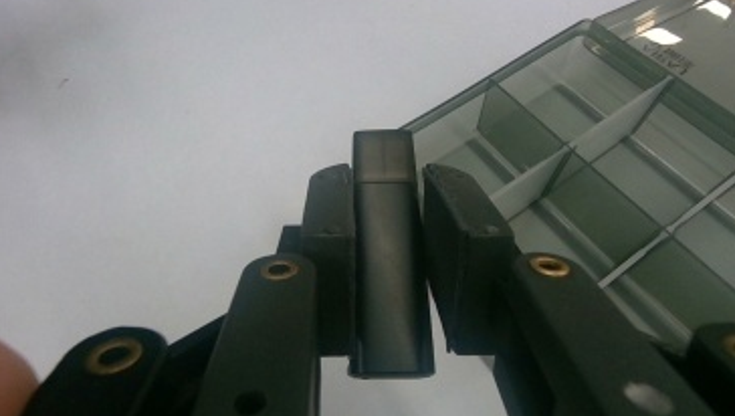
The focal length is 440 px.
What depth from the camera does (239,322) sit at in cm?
6.2

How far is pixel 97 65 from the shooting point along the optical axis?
27.6cm

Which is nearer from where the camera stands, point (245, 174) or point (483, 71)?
point (245, 174)

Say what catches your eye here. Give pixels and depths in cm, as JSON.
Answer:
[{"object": "small dark translucent block", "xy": [390, 263], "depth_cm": 10.0}]

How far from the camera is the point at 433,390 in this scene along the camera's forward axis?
0.18m

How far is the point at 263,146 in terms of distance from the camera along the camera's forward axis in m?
0.24

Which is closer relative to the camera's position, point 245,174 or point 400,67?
point 245,174

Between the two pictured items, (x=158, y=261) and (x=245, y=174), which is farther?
(x=245, y=174)

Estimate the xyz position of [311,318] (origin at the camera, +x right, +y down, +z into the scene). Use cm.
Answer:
(-0.8, 1.6, 6.4)

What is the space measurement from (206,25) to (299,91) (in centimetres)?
9.2

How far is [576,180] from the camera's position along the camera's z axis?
7.41 inches

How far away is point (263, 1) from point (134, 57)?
9.3 centimetres

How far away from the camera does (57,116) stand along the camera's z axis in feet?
0.84

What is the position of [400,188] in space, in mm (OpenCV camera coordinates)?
(9, -5, 114)

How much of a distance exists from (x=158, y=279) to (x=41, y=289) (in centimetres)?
5.8

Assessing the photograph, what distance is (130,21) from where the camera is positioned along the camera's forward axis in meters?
0.29

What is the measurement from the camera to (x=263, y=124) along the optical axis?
24.6cm

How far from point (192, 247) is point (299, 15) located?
0.17 metres
